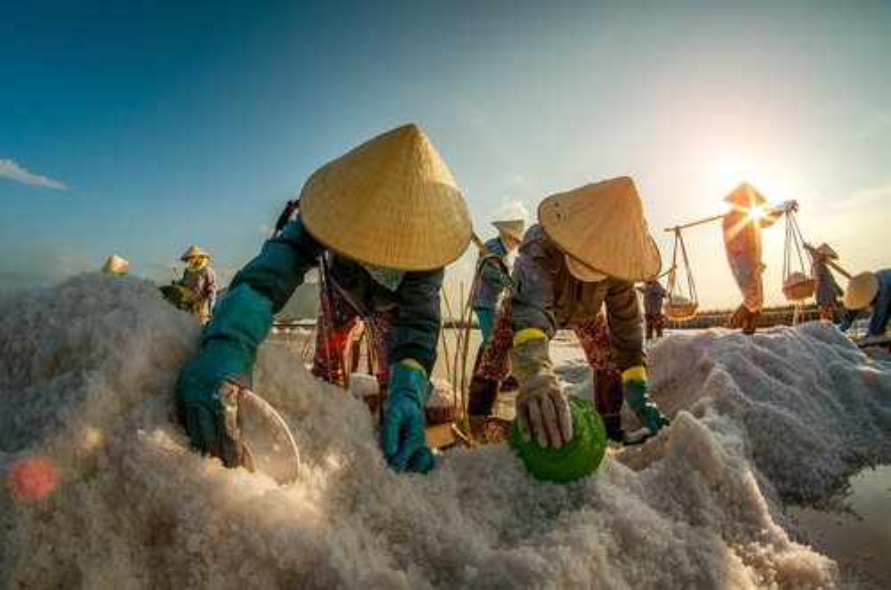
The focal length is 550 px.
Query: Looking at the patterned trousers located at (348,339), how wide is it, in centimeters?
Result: Probably around 42.1 cm.
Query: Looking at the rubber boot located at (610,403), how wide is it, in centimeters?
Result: Probably around 11.8 cm.
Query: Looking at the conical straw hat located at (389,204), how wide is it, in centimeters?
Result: Probably around 41.2 cm.
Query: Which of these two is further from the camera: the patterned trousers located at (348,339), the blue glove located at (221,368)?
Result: The farther one is the patterned trousers.
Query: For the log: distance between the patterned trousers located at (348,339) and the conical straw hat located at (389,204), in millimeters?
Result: It comes to 893 mm.
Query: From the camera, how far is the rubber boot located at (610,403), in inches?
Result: Estimated at 94.8 in.
